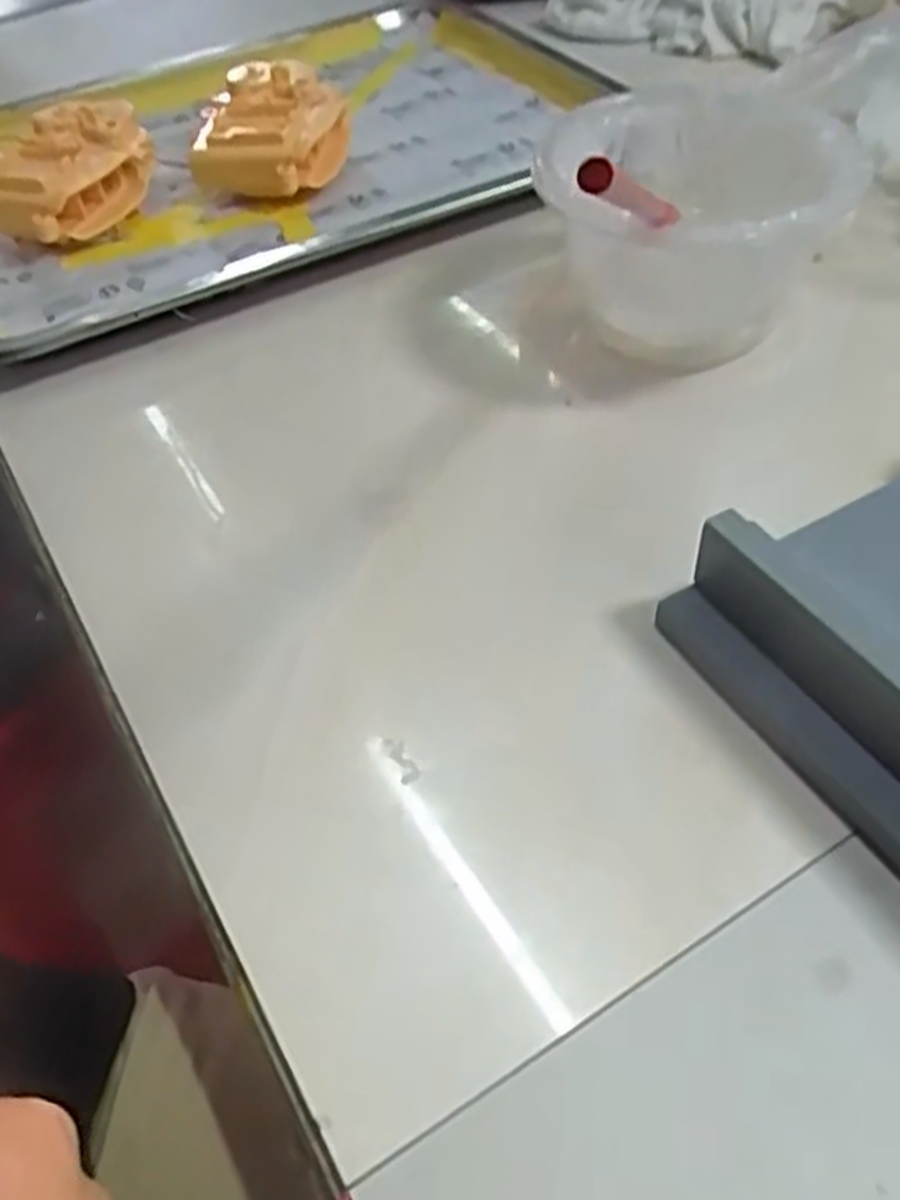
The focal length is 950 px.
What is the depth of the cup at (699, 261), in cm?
36.5
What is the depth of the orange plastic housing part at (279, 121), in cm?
47.7
